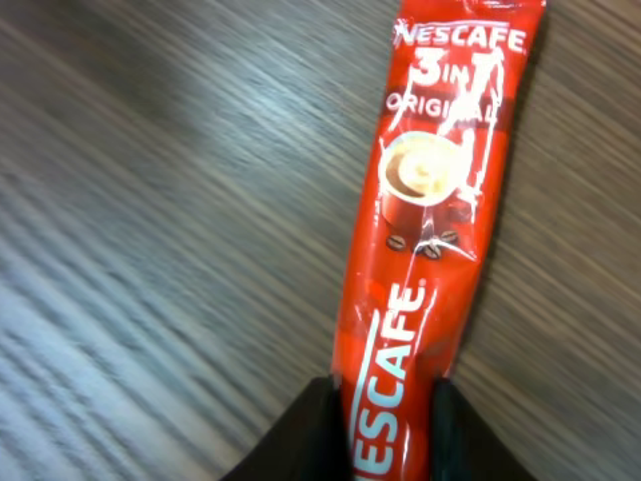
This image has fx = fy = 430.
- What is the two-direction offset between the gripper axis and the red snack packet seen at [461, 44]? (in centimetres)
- Shift 1.7 centimetres to the right and 7.1 centimetres up.
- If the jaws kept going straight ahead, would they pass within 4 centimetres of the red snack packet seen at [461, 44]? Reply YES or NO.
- NO
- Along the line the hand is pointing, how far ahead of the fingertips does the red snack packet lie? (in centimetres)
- Roughly 3.1 centimetres ahead of the tips.
